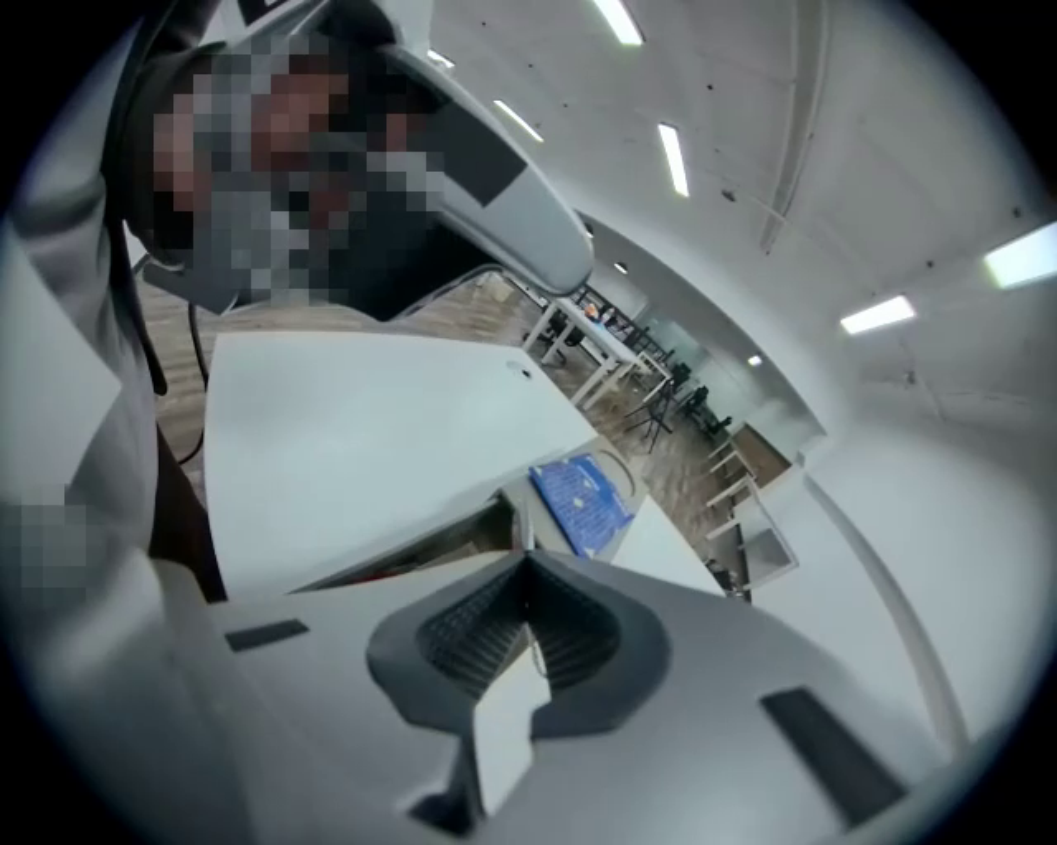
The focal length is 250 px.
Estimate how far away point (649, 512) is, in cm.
45.3
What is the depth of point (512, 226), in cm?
7.4
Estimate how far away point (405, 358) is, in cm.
34.0
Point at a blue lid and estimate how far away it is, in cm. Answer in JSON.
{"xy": [578, 502], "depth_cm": 22.9}
